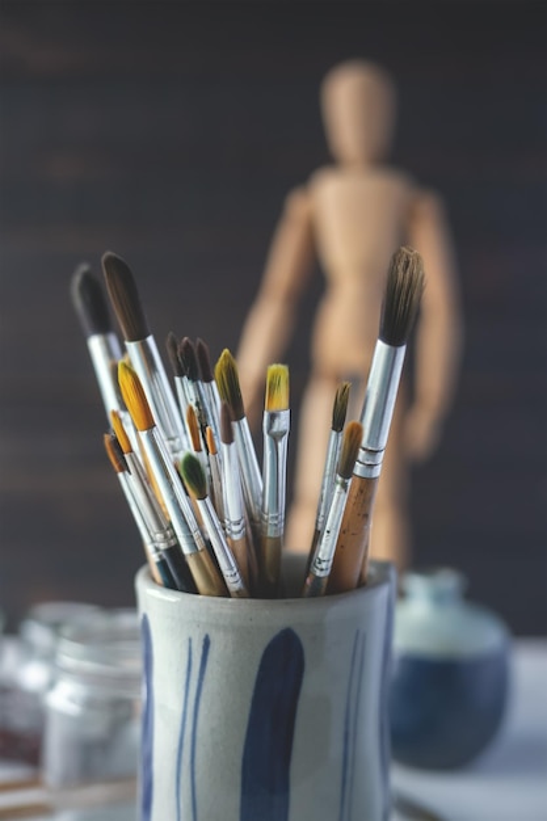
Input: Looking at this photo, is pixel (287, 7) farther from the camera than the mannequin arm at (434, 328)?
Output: yep
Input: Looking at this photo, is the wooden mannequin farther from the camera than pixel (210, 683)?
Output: yep
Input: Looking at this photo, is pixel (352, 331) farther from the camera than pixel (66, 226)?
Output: nope
